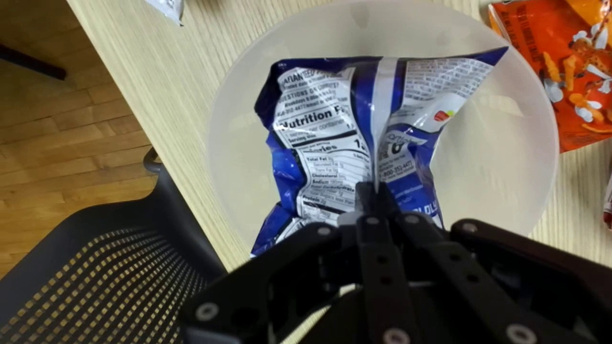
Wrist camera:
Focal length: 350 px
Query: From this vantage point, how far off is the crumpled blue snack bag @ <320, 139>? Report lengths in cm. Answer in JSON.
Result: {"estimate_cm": 16.5}
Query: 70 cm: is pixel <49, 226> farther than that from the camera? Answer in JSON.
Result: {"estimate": true}
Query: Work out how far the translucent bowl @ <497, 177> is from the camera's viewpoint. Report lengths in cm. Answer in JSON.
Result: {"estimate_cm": 28.3}
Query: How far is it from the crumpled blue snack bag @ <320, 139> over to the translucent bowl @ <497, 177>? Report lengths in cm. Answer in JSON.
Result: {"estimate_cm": 18.9}
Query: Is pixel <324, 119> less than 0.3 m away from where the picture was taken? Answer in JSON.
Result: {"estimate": true}
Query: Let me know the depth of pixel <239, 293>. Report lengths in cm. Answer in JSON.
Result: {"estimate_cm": 9.0}
